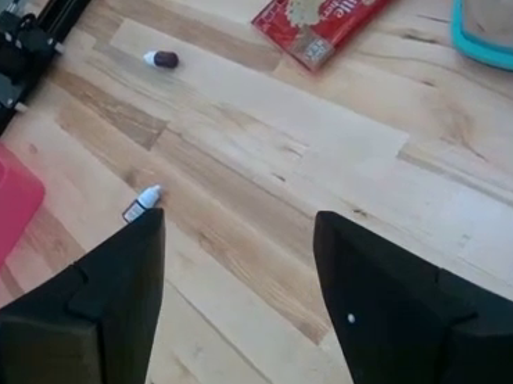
Is it true that the small bottle seen at 150,196 is anywhere but the right half of the image?
[1] yes
[2] no
1
If the small bottle seen at 150,196 were slid right in the camera's view with the gripper held still, would the two get closer?
[1] yes
[2] no
1
